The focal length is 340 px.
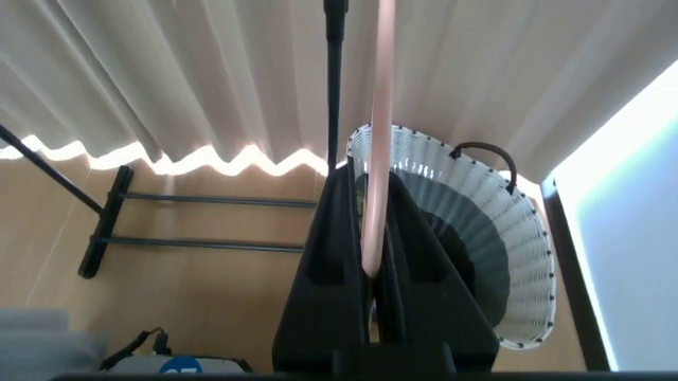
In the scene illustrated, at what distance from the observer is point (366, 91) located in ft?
3.09

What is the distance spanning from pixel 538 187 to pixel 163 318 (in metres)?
1.33

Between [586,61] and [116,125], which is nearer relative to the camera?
[586,61]

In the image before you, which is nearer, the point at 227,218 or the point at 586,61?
the point at 586,61

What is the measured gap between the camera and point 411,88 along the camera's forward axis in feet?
3.10

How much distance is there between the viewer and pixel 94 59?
2.775ft

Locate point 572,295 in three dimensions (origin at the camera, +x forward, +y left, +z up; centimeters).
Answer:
(107.0, -72.6, -32.3)

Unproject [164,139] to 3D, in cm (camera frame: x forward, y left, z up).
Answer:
(113.8, 58.3, 17.8)

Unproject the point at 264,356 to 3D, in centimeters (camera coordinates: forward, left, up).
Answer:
(100.1, 22.0, -47.8)

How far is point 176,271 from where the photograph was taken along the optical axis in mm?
1103

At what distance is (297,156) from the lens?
4.133ft

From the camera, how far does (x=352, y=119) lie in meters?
1.05

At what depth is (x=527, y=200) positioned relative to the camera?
0.71 m

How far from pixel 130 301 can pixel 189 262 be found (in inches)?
7.91

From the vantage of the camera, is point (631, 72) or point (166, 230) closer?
point (631, 72)

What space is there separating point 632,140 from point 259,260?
44.93 inches

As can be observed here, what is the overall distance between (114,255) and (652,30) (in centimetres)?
159.3

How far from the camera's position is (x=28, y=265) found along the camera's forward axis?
1.09 metres

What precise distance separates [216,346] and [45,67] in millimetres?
894

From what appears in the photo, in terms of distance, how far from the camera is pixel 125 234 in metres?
1.15

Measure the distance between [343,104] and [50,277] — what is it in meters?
1.08
